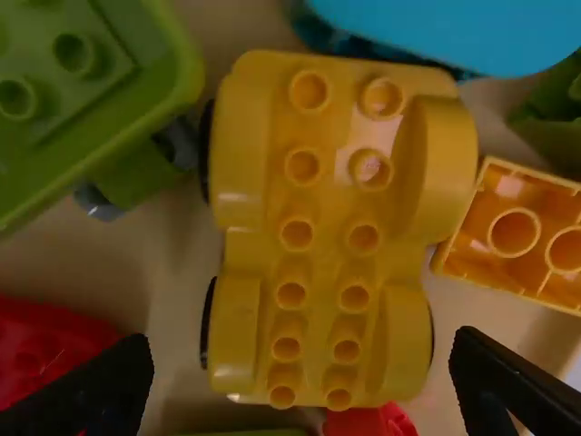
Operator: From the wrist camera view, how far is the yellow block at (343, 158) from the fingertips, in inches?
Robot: approximately 2.0 in
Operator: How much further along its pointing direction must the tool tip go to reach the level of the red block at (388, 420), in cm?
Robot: approximately 0.7 cm
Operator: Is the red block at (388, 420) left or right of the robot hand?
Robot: right
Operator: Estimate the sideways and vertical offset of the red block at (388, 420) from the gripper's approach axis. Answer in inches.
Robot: right by 1.2 in; down by 1.6 in
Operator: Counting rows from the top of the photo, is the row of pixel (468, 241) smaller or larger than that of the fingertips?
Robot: smaller
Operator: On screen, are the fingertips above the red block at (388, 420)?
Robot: yes
